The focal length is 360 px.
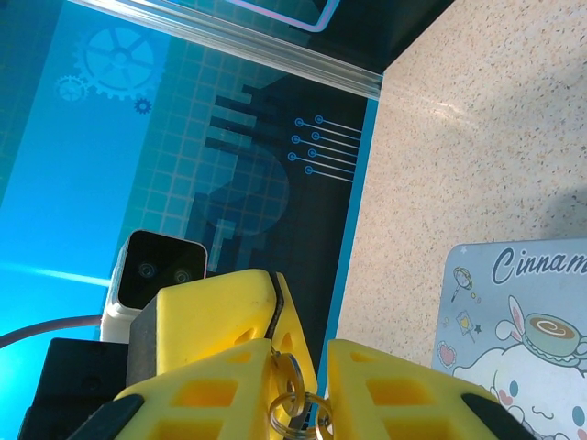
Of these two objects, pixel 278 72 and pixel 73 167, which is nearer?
pixel 73 167

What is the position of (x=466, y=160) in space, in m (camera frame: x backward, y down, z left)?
(-0.395, -0.070, -0.190)

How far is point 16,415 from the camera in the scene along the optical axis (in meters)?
0.57

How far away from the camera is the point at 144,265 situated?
178mm

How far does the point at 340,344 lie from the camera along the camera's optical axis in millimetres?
85

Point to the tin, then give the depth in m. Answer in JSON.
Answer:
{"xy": [522, 339], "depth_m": 0.195}

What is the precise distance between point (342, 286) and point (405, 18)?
0.48 m

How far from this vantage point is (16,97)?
0.61 meters

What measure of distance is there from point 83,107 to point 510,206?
0.68 m

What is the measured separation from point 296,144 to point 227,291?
0.65 meters

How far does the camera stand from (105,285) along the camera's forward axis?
0.62m

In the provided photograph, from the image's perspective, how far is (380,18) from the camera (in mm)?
593

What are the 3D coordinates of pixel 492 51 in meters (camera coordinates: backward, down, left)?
(-0.395, -0.191, -0.219)

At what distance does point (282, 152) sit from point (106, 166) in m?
0.33

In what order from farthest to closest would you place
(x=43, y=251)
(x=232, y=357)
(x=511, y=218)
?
(x=43, y=251) > (x=511, y=218) > (x=232, y=357)

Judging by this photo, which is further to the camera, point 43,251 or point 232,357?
point 43,251

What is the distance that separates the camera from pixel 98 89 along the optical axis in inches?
25.42

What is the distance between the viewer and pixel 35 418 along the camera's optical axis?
4.63 inches
